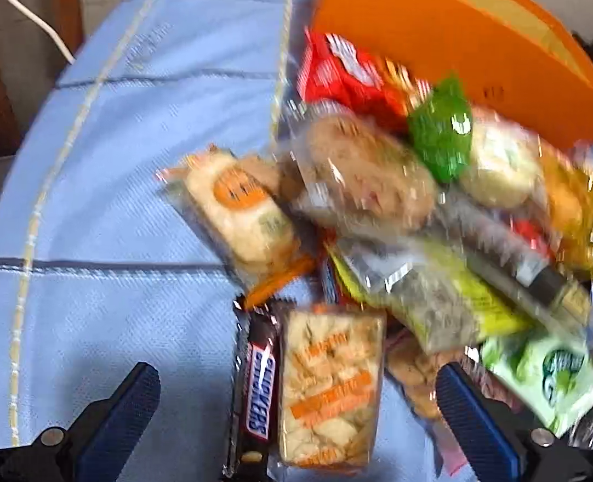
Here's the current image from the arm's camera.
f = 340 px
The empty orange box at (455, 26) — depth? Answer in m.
0.190
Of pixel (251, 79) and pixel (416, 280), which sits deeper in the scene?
pixel (251, 79)
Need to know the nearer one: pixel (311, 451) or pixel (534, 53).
pixel (311, 451)
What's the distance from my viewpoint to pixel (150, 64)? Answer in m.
0.236
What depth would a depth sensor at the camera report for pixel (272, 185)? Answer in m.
0.182
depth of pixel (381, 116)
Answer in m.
0.186
